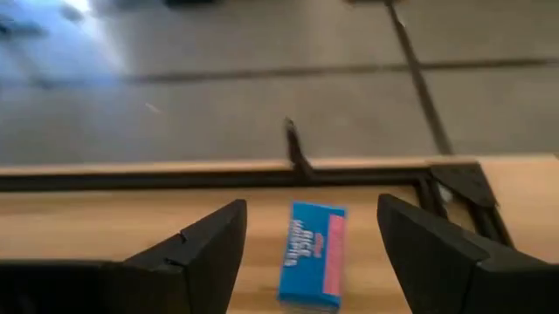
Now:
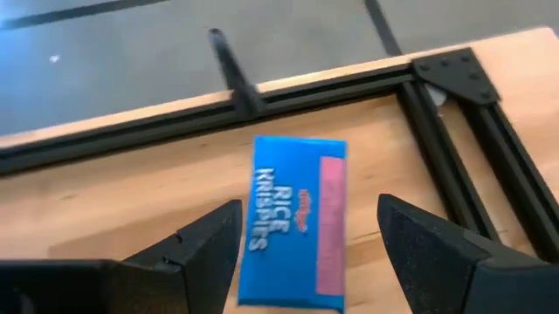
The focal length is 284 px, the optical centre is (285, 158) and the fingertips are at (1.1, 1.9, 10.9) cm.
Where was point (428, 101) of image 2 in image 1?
[437, 196]
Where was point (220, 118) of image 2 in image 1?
[279, 179]
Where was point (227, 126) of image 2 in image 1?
[283, 186]
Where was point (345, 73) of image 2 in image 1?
[378, 165]
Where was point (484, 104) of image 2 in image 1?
[484, 206]
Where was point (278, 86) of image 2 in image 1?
[326, 166]
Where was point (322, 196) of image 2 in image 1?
[329, 238]
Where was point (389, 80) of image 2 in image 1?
[409, 176]
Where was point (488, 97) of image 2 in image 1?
[488, 201]
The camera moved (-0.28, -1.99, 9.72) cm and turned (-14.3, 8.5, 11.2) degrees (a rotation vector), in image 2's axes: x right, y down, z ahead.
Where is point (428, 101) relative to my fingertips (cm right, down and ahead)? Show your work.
In image 1: (437, 196)
Lens distortion: small
Corrected for the turn = (437, 196) rotated by (14.3, -8.5, -11.2) degrees = (385, 100)
Parallax in x = 385 - 428 = -43 px
Pixels from centre = 385 - 285 = 100 px
Depth = (focal length × move right - pixels from centre × move ahead) / parallax = (284 × (-0.28) - 100 × 9.72) / (-43) = (-79.52 - 972) / (-43) = -1051.52 / (-43) = 24.5 cm
Right of the camera = (x - centre x) × depth / focal length = (428 - 285) × 24.5 / 284 = 12.3 cm
Down from the camera = (y - centre y) × depth / focal length = (101 - 158) × 24.5 / 284 = -4.9 cm
Offset = (right, down, depth) - fingertips = (12.3, -4.9, 24.5) - (1.1, 1.9, 10.9) = (11.2, -6.8, 13.6) cm
Between the fingers? no
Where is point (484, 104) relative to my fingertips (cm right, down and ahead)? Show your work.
In image 1: (484, 206)
Lens distortion: small
Corrected for the turn = (484, 206) rotated by (14.3, -8.5, -11.2) degrees = (426, 101)
Parallax in x = 426 - 484 = -58 px
Pixels from centre = 426 - 285 = 141 px
Depth = (focal length × move right - pixels from centre × move ahead) / parallax = (284 × (-0.28) - 141 × 9.72) / (-58) = (-79.52 - 1370.52) / (-58) = -1450.04 / (-58) = 25.0 cm
Right of the camera ≈ 17.7 cm
Down from the camera ≈ -4.8 cm
Offset = (right, down, depth) - fingertips = (17.7, -4.8, 25.0) - (1.1, 1.9, 10.9) = (16.6, -6.7, 14.1) cm
Between the fingers? no
